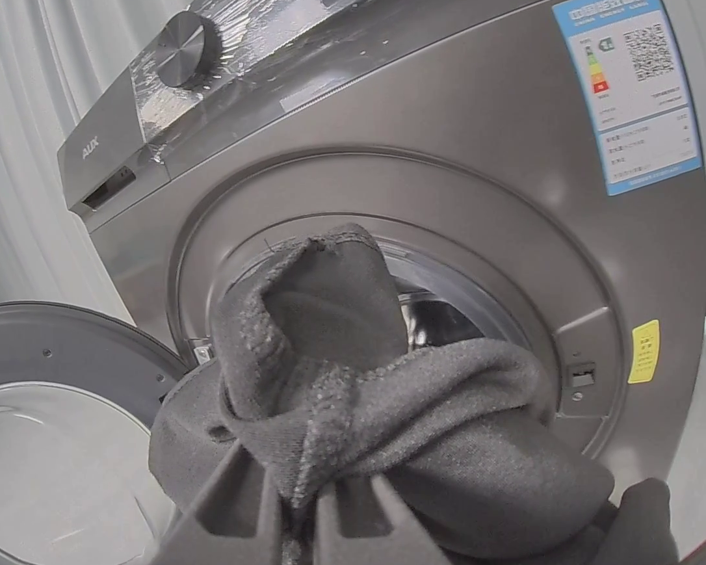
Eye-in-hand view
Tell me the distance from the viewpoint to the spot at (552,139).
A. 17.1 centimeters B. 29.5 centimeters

A

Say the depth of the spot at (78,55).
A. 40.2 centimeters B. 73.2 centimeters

B

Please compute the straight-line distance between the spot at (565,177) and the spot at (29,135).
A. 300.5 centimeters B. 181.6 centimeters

B

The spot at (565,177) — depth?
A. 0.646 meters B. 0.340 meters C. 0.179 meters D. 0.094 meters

C

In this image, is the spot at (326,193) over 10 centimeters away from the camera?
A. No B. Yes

B

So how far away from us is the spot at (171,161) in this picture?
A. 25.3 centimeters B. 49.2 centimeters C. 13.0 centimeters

A

